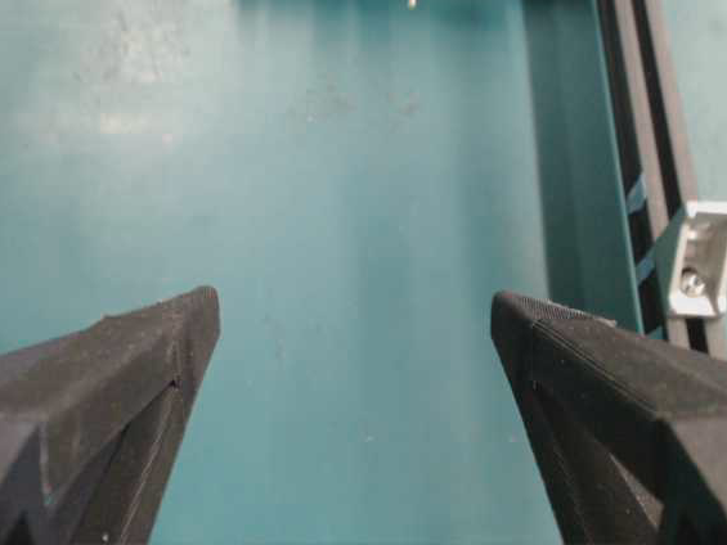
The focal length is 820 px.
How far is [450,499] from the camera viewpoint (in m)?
0.280

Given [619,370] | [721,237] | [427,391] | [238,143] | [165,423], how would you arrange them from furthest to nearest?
[238,143] → [427,391] → [721,237] → [165,423] → [619,370]

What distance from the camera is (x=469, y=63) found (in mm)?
371

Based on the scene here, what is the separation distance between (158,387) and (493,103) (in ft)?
0.870

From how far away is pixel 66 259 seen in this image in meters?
0.312

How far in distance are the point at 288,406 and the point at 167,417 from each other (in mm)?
156

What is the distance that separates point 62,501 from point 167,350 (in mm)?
39

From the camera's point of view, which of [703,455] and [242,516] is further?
[242,516]

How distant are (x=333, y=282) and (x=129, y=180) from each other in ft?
0.311

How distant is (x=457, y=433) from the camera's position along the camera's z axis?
0.955 ft

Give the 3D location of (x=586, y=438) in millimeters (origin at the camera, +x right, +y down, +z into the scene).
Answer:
(37, 28, 137)

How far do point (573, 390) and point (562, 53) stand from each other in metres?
0.283

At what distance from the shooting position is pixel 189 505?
0.273m

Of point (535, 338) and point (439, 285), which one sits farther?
point (439, 285)

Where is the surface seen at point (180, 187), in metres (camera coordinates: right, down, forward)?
(-0.074, -0.035, 0.331)

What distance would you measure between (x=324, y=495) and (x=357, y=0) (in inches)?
9.07

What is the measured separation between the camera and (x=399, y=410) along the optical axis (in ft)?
0.963

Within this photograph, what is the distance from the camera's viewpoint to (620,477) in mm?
132

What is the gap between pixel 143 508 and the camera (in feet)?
0.416

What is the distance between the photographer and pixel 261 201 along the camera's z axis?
0.330 meters

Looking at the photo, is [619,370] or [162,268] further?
[162,268]

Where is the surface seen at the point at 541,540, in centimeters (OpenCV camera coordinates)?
(5.9, 9.0, 27.6)

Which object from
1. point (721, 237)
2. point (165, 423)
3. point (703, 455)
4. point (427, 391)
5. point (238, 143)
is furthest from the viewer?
point (238, 143)
